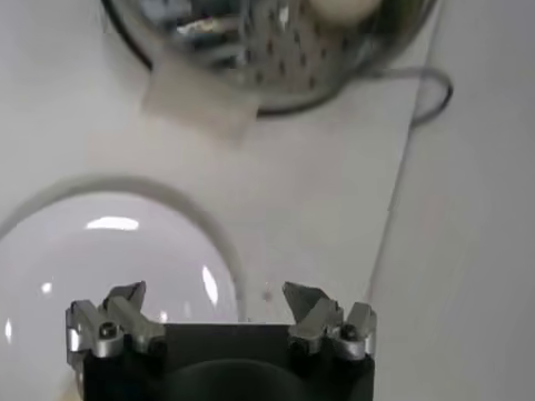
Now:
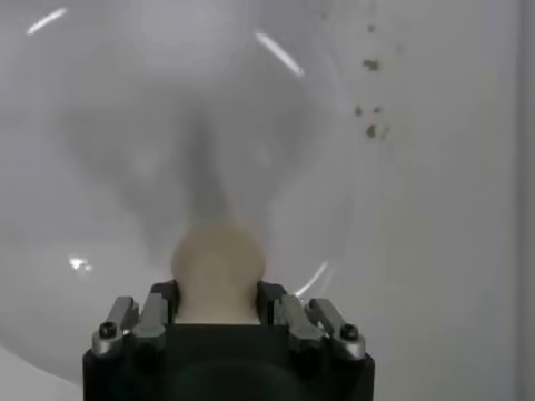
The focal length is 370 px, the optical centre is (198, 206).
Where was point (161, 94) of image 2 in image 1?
[131, 280]
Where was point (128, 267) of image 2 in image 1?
[71, 378]
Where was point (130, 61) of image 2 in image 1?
[119, 256]
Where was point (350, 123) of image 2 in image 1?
hidden
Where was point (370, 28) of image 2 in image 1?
[272, 275]
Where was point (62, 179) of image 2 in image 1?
[53, 312]
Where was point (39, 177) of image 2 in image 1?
[40, 307]
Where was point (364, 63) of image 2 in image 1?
[261, 295]
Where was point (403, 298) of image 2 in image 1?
out of view
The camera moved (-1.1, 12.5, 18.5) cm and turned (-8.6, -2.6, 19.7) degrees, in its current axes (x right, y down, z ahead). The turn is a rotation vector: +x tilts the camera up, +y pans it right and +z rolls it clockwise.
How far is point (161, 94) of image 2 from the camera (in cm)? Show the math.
In image 1: (131, 280)
Lens distortion: small
Without the rotation = (131, 280) rotated by (8.6, 2.6, -19.7) degrees = (168, 239)
Parallax in y = 239 - 94 = 145 px
Pixels from centre = 239 - 206 = 33 px
Depth = (focal length * move down - pixels from centre * move ahead) / parallax = (370 * 12.5 - 33 * 18.5) / 145 = (4625 - 610.5) / 145 = 4014.5 / 145 = 27.7 cm
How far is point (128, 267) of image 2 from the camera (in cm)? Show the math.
In image 1: (71, 378)
Lens distortion: small
Without the rotation = (71, 378) rotated by (8.6, 2.6, -19.7) degrees = (148, 341)
Parallax in y = 341 - 267 = 74 px
Pixels from centre = 341 - 206 = 135 px
Depth = (focal length * move down - pixels from centre * move ahead) / parallax = (370 * 12.5 - 135 * 18.5) / 74 = (4625 - 2497.5) / 74 = 2127.5 / 74 = 28.8 cm
